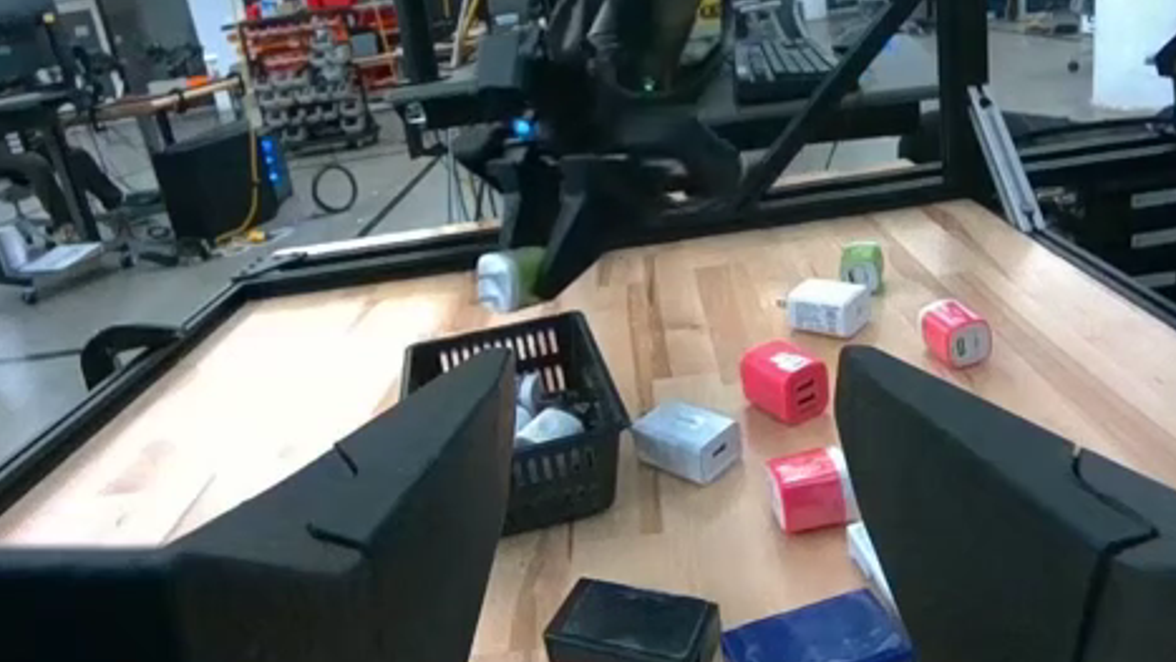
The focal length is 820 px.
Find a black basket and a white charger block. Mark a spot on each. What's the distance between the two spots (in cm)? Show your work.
Black basket: pixel (562, 474), depth ≈ 39.2 cm
White charger block: pixel (686, 436), depth ≈ 41.9 cm
Gap across the image ≈ 6.3 cm
Depth gap = 41.9 - 39.2 = 2.7 cm
Total distance = sqrt(gap across the image^2 + depth gap^2) = sqrt(6.3^2 + 2.7^2) = 6.9 cm
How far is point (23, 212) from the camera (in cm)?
371.0
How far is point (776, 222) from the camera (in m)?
0.764
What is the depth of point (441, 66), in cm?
111.6
